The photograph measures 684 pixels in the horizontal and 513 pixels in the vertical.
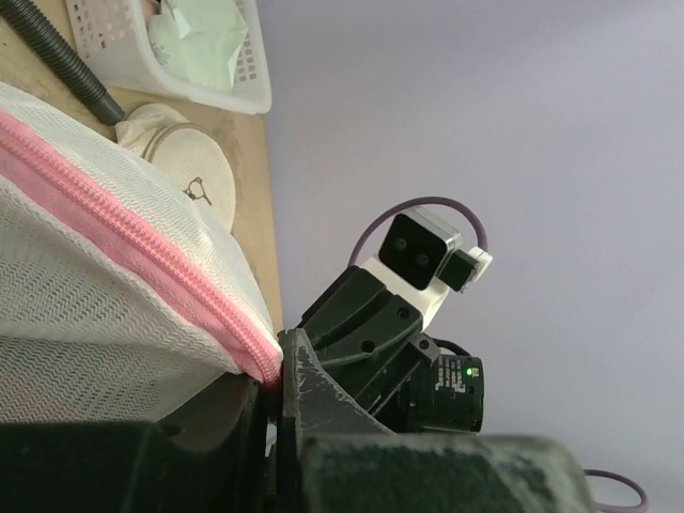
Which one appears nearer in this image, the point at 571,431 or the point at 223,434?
the point at 223,434

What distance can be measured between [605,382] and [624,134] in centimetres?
35.8

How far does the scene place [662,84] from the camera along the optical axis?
68.0 centimetres

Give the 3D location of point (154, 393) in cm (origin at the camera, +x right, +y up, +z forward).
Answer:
(-4.4, -3.2, 10.5)

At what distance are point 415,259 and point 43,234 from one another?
0.771ft

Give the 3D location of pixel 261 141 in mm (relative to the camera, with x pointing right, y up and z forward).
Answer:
(-143, 202, 800)

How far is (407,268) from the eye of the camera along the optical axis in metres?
0.305

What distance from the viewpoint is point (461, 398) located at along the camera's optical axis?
1.078 ft

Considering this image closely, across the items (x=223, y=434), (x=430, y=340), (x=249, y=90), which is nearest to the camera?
(x=223, y=434)

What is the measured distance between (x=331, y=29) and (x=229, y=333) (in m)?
0.847

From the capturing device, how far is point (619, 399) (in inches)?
26.75

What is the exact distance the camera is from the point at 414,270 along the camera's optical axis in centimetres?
30.3

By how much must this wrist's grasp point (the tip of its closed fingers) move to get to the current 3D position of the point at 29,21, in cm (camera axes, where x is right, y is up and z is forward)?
(-23.7, 21.9, 20.8)

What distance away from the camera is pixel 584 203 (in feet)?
2.305

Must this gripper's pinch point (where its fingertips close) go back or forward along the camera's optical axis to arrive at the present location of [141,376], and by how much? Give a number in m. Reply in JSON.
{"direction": "back", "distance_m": 0.044}

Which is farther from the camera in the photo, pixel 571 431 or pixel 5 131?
pixel 571 431

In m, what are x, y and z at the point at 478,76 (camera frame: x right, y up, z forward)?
(0.217, 0.289, 0.755)

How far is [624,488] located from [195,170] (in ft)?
2.398

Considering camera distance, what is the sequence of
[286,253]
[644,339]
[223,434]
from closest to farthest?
[223,434] → [644,339] → [286,253]

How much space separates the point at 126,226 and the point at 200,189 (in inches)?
18.42

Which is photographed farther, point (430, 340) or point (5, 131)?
point (430, 340)

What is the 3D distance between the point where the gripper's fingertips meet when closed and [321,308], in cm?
12.0

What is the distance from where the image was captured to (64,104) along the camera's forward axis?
1.315ft

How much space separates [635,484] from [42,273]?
2.653ft

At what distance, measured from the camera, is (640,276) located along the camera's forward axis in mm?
678

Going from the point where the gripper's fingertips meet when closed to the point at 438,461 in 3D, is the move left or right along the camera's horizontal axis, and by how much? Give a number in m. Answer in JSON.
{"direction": "right", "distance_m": 0.026}

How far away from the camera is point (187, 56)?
1.649ft
